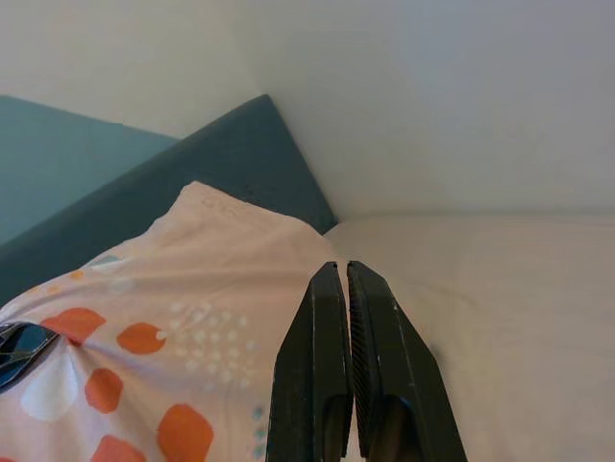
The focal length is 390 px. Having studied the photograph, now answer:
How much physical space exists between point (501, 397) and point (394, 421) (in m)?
0.491

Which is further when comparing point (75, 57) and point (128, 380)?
point (75, 57)

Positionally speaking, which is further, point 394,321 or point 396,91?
point 396,91

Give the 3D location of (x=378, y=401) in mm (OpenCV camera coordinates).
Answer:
(13, 32, 71)

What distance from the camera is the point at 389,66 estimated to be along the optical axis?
80.7cm

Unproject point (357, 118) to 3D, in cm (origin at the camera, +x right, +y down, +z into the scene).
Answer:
(12.0, -25.6, 94.1)

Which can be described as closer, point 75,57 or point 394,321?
point 394,321

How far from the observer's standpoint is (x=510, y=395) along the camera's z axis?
47.2cm

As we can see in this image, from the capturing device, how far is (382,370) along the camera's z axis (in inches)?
2.84

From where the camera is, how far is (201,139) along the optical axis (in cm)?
96.0

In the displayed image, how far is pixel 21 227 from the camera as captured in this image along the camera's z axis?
2.632 feet

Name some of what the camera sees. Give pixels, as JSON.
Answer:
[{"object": "plain pale wall", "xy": [432, 97]}, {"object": "padded teal headboard", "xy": [240, 154]}]

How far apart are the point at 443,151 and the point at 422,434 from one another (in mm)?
835

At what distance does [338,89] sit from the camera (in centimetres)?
93.2

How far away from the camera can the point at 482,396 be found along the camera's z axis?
48.7 centimetres

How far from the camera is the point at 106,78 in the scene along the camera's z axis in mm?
872

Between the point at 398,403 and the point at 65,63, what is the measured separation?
0.996 metres

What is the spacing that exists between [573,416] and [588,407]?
0.020m
